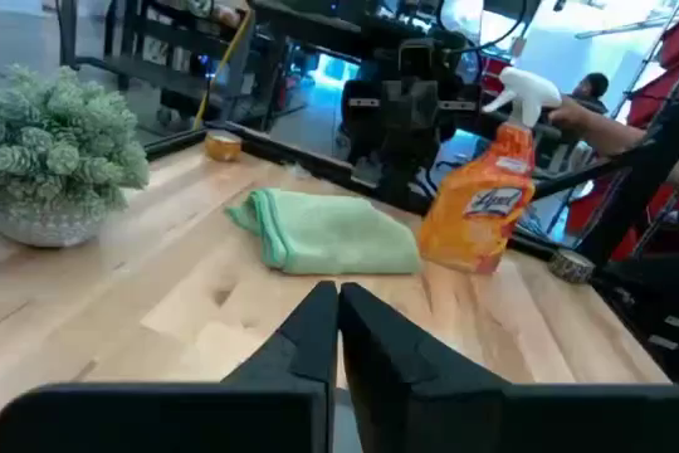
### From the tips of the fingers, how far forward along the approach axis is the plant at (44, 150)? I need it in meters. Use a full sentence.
Moving straight along its axis, the tool tip reaches the level of the plant at (44, 150) after 0.196 m.

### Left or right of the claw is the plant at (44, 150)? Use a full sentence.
Relative to my fingers, the plant at (44, 150) is on my left.

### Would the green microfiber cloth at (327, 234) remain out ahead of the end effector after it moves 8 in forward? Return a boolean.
true

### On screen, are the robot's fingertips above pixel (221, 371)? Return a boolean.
True.

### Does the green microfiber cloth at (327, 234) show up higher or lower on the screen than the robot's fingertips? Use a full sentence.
The green microfiber cloth at (327, 234) is higher in the frame.

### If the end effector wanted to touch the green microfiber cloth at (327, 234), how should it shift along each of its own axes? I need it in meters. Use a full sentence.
The hand-frame displacement from the fingertips to the green microfiber cloth at (327, 234) is 0.016 m to the right, 0.110 m down and 0.348 m forward.

